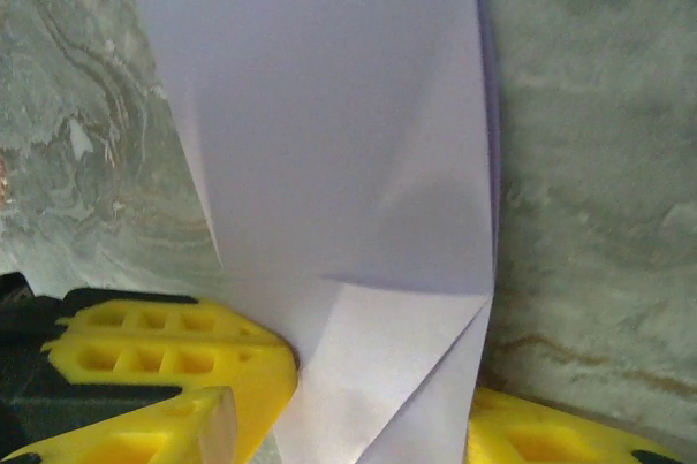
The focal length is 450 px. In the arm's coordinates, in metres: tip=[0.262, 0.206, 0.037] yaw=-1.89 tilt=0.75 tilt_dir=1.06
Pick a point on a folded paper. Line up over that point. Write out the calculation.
Folded paper: pixel (328, 131)
Going straight down, the gripper lands at: (394, 361)
Error right in the image: about -0.020 m
Error up in the image: about 0.053 m
Image right, in the arm's axes = (cos(yaw), sin(yaw)) = (cos(-1.89), sin(-1.89)) = (-0.314, -0.949)
Image up, in the arm's axes = (-sin(yaw), cos(yaw)) = (0.949, -0.314)
Move = error right * image right + error up * image up = -0.020 * (-0.314, -0.949) + 0.053 * (0.949, -0.314) = (0.057, 0.002) m
Target = tip + move = (0.262, 0.206) + (0.057, 0.002) = (0.319, 0.208) m
Length of the move = sqrt(0.057^2 + 0.002^2) = 0.057 m
Lined up to begin with (within 0.02 m)? 0.057 >= 0.02, so no
